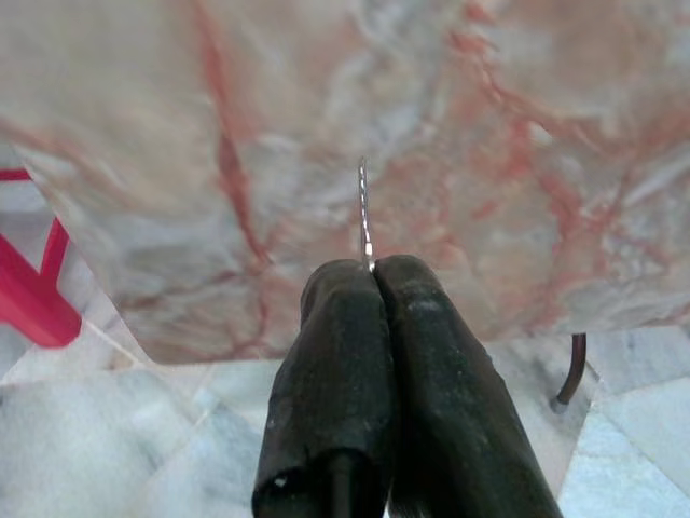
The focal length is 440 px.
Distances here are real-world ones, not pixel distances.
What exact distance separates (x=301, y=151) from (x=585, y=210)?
0.945 ft

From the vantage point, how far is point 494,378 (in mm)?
62

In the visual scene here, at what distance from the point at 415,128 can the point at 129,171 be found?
0.712 feet

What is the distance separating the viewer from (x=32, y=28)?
0.789 feet

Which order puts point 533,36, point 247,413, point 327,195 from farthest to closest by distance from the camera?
point 247,413
point 327,195
point 533,36

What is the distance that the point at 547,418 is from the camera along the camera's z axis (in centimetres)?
76.6

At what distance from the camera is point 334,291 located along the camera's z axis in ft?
0.238

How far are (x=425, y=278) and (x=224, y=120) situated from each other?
258 millimetres

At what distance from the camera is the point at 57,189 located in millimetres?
336

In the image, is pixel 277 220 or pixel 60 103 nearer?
pixel 60 103

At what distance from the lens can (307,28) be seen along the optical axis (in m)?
0.255

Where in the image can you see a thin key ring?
(362,210)

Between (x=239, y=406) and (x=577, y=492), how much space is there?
1.906 feet

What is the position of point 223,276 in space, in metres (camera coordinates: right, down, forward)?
(-0.122, 0.027, 0.447)

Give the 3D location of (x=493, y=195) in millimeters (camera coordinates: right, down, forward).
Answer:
(137, -50, 395)

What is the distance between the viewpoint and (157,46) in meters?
0.255

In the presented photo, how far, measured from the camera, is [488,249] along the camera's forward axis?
454mm

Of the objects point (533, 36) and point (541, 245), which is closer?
point (533, 36)
